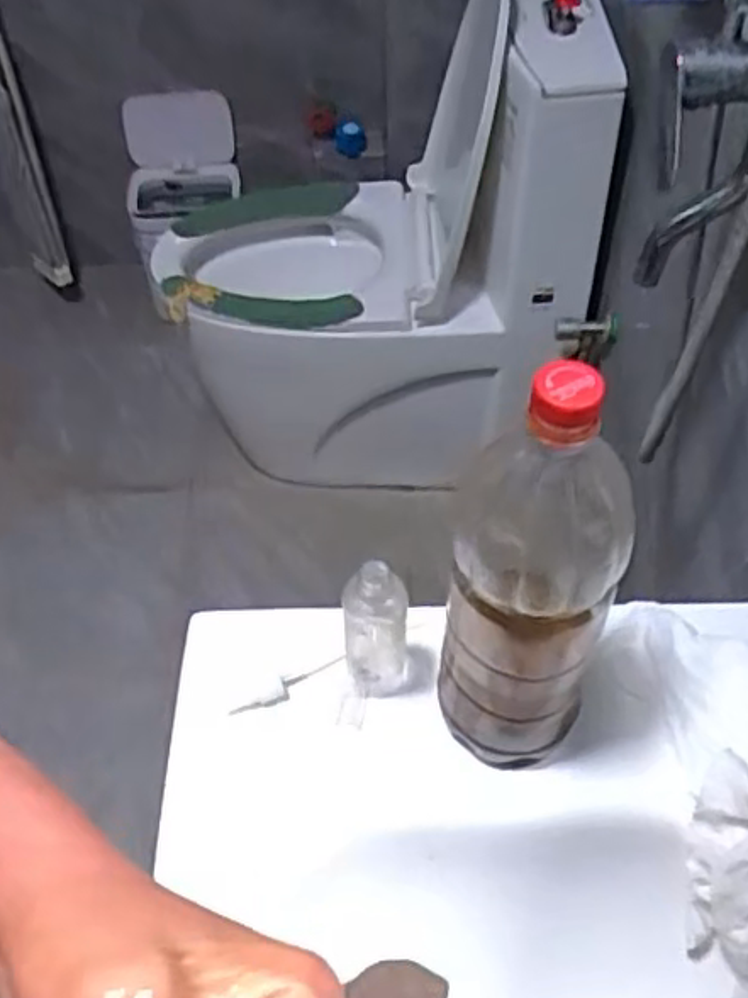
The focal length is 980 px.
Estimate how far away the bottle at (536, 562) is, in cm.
49.7
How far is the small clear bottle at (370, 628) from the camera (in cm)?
58.8
